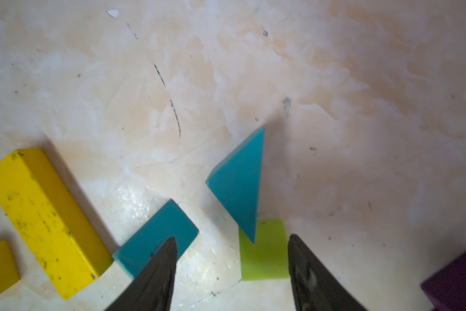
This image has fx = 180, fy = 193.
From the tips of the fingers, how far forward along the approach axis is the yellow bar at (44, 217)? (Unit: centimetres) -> That'd be 1.8 centimetres.
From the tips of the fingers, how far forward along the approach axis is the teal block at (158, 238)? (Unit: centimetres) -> That'd be 1.2 centimetres.
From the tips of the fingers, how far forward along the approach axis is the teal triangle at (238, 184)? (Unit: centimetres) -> That'd be 1.2 centimetres.
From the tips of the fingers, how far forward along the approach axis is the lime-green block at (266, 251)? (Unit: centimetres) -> That'd be 0.7 centimetres.
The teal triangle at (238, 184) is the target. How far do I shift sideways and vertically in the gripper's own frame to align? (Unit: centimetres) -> You'd move 0.4 centimetres to the right and 3.1 centimetres up.
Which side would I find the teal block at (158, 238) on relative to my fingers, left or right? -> Confirmed: left.
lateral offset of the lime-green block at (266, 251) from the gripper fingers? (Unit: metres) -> Probably 0.021 metres to the right.
